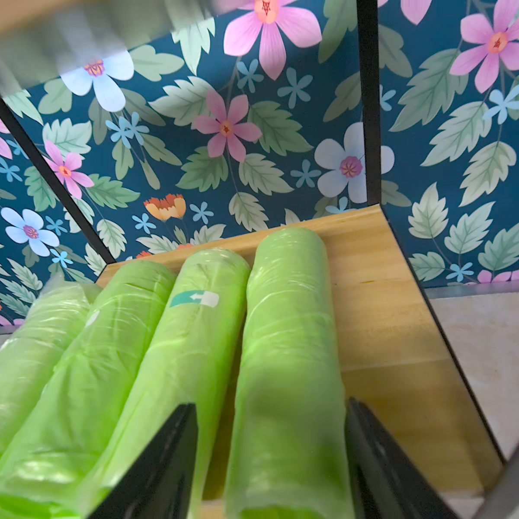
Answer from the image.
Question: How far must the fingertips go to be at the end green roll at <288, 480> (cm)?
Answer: 1.7 centimetres

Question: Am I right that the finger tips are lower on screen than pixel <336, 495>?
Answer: no

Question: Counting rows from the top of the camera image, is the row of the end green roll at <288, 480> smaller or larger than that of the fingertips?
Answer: larger

